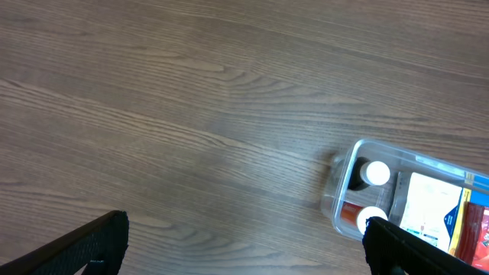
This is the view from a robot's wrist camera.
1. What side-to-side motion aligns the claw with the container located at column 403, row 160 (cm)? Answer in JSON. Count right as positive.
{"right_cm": 23.3}
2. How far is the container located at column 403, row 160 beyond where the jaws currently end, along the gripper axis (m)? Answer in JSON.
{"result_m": 0.244}
